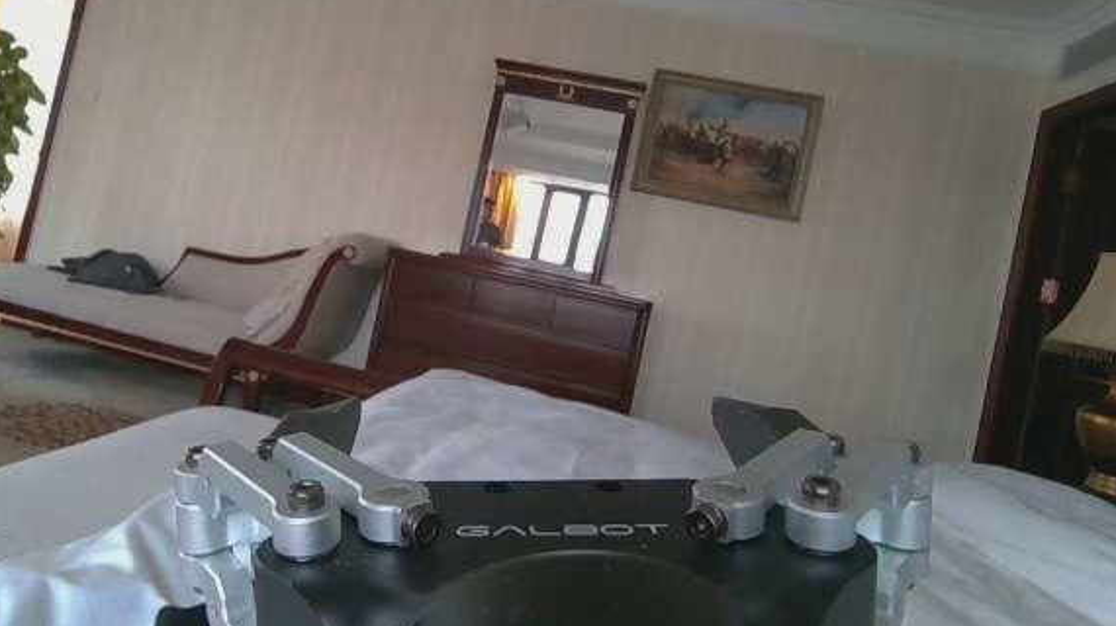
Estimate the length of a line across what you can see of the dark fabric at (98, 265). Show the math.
Physical size ≈ 47.7 cm
Edge pixels: (63, 259), (157, 277)
Size in the image = sqrt((157 - 63)^2 + (277 - 259)^2) = 96 px
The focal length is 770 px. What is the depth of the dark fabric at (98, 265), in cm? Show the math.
Distance = focal length * physical size / size in the image = 770 * 47.7 / 96 = 382.6 cm
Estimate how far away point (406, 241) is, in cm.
368.2
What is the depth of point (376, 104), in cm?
374.2
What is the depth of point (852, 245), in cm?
341.8
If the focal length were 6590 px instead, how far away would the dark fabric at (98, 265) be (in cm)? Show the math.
Distance = focal length * physical size / size in the image = 6590 * 47.7 / 96 = 3274.4 cm
